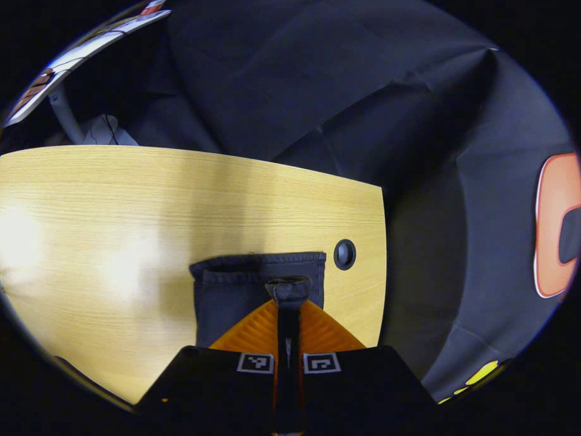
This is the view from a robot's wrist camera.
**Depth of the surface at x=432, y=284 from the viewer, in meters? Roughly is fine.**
approximately 0.31 m

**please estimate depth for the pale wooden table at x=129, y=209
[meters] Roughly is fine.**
approximately 0.16 m

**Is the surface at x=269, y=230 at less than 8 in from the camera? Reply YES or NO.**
NO

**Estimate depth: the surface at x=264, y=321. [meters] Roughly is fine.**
approximately 0.11 m

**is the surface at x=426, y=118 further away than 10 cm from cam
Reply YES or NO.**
YES

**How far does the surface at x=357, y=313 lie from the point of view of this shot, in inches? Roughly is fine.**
approximately 13 in

